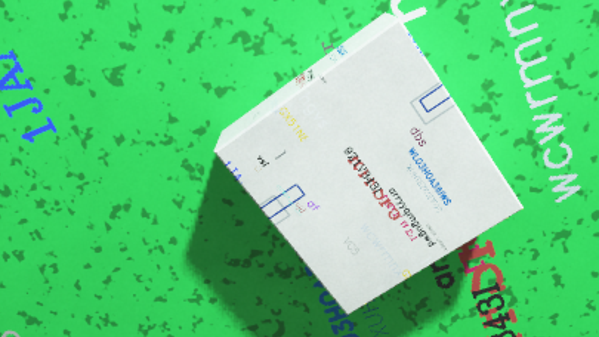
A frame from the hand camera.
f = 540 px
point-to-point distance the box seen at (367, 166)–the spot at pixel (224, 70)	64 mm
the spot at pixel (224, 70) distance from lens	200 mm
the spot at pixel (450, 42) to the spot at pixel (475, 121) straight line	33 mm
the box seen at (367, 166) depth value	185 mm
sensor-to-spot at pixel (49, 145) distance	208 mm
